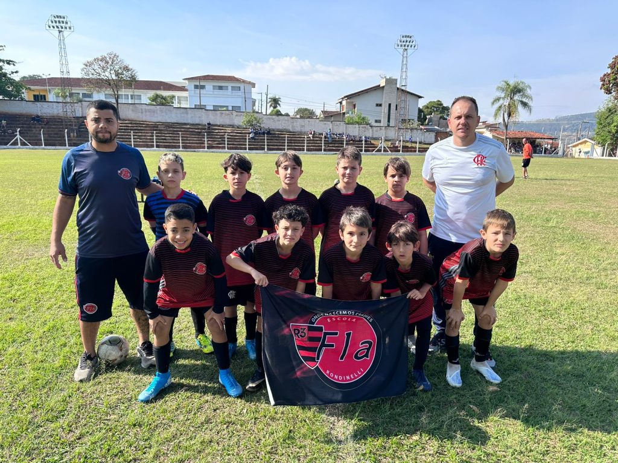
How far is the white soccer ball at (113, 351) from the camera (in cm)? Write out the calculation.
Opposite edges: (96, 349), (129, 349)
True span ≈ 31.5 cm
Span in the image = 129 - 96 = 33 px
Focal length ≈ 380 px
Distance = focal length × true span / span in the image = 380 × 31.5 / 33 = 362.7 cm
